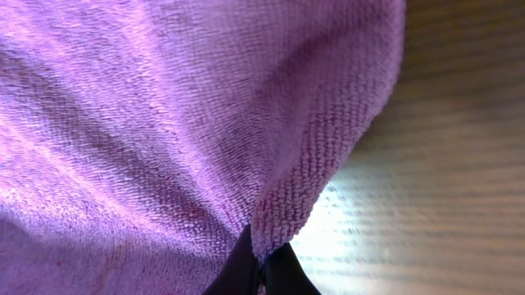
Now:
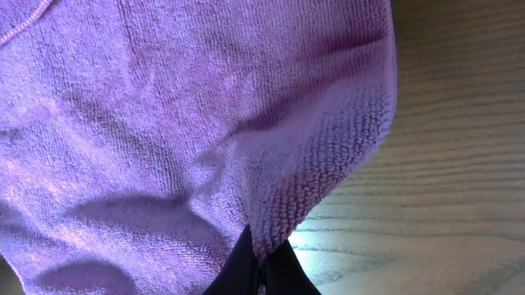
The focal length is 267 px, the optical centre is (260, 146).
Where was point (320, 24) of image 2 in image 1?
out of view
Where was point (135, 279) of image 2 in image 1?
out of view
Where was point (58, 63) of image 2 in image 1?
out of view
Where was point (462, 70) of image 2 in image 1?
out of view
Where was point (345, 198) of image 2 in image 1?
[396, 237]
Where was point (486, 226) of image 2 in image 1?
out of view
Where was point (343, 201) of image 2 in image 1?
[392, 240]
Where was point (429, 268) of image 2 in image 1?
out of view
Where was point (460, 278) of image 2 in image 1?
out of view
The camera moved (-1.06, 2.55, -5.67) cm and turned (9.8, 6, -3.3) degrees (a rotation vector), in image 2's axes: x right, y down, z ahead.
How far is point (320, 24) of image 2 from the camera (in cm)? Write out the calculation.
Match in image 1: out of view, so can't triangulate
Depth ≈ 13.1 cm
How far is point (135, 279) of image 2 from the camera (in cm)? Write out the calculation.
Match in image 1: out of view, so can't triangulate
Depth ≈ 18.7 cm
